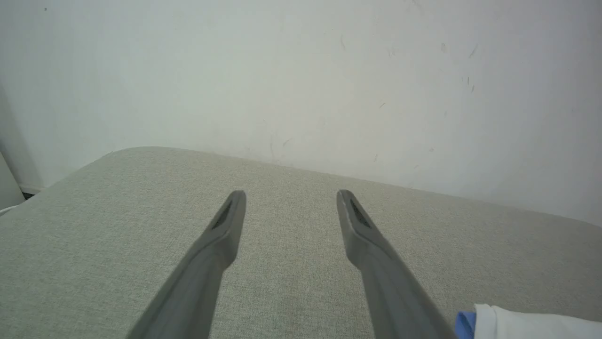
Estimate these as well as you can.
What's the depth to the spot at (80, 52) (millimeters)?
That's 500 millimeters.

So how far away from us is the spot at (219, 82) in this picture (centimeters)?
Somewhere near 51.8 centimeters.

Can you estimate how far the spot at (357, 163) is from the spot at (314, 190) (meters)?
Close to 0.255 meters.

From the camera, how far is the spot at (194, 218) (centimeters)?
The depth is 26.6 centimeters.

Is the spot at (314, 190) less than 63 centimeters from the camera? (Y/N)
Y

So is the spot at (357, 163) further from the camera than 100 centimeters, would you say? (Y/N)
N

